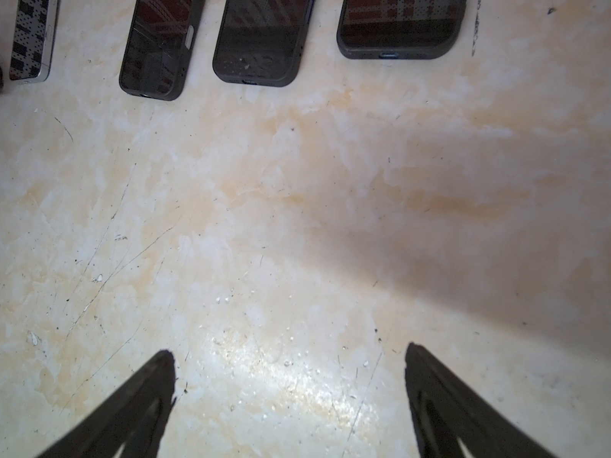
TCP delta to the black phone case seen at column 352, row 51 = 4.4 centimeters right, 10.7 centimeters up, 13.9 centimeters forward
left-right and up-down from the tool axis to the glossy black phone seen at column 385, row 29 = 6.4 centimeters right, 11.8 centimeters up
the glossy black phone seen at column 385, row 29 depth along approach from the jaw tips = 13.6 centimeters
